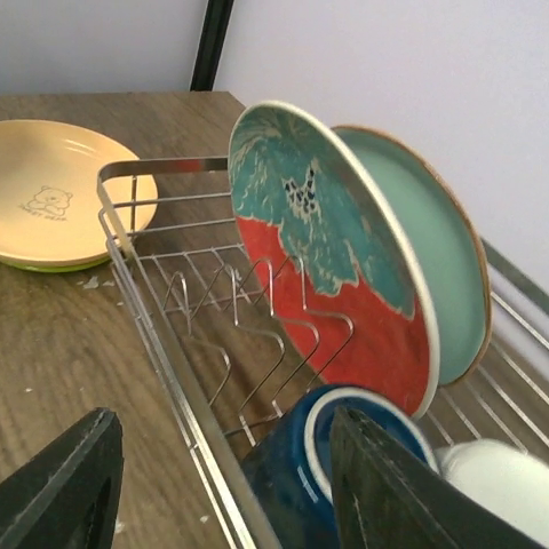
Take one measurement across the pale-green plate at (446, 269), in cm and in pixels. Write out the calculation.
True span: about 14.3 cm
Edges: (388, 137), (478, 358)
Span in the image = sqrt((478 - 388)^2 + (358 - 137)^2) = 239 px
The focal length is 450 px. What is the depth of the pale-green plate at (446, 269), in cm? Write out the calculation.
Depth = focal length * true span / span in the image = 450 * 14.3 / 239 = 26.9 cm
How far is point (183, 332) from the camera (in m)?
0.378
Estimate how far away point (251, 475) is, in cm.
24.3
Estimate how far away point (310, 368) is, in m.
0.383
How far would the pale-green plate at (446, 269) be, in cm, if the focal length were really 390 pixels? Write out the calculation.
Depth = focal length * true span / span in the image = 390 * 14.3 / 239 = 23.3 cm
